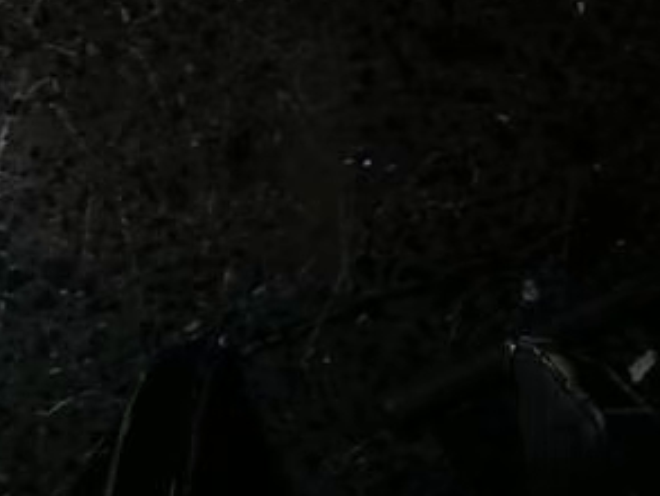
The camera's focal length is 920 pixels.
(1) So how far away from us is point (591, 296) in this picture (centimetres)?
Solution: 13.3
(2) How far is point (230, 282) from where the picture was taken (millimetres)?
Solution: 127
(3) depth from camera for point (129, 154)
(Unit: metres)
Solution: 0.127
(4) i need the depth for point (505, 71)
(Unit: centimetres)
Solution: 13.6
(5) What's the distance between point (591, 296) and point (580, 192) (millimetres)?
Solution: 15
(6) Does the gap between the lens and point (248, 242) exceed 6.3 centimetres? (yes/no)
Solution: Yes
